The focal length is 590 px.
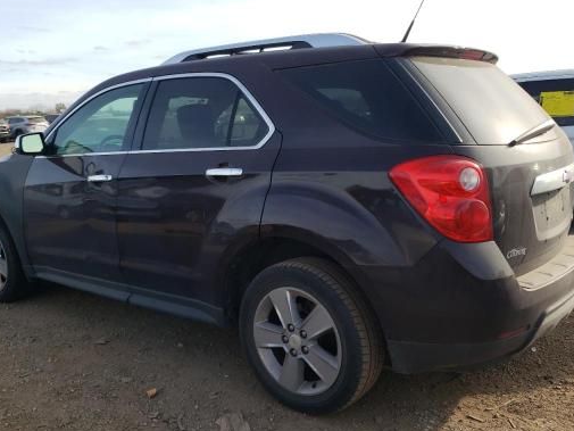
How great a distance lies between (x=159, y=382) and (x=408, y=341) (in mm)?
1572

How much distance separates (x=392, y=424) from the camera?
291 centimetres

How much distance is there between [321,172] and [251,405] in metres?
1.32

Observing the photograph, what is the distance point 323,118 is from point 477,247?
3.08ft

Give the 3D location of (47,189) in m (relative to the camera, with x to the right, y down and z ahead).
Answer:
(-1.71, -0.19, 4.18)

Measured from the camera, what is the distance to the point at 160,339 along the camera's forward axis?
13.2 ft

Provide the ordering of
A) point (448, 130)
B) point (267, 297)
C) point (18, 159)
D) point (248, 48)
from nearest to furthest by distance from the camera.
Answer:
point (448, 130), point (267, 297), point (248, 48), point (18, 159)

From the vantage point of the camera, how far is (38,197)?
4.26 meters

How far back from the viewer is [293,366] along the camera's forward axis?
9.71 feet

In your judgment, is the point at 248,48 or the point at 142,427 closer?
the point at 142,427

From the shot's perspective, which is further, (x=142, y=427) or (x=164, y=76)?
(x=164, y=76)

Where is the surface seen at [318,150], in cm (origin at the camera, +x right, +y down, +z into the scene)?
(15, -31, 278)

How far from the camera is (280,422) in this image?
2.95 metres

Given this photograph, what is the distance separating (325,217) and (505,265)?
0.80 metres

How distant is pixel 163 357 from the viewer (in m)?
3.75

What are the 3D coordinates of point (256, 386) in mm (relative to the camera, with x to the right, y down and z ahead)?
(-174, 967, 3334)

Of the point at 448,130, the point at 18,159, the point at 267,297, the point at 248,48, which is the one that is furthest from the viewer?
the point at 18,159

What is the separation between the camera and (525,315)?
254 cm

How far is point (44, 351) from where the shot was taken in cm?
389

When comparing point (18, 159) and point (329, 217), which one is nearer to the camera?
point (329, 217)

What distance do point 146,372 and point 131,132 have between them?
148cm

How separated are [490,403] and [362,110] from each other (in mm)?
1657

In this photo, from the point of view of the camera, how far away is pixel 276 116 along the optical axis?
9.77ft
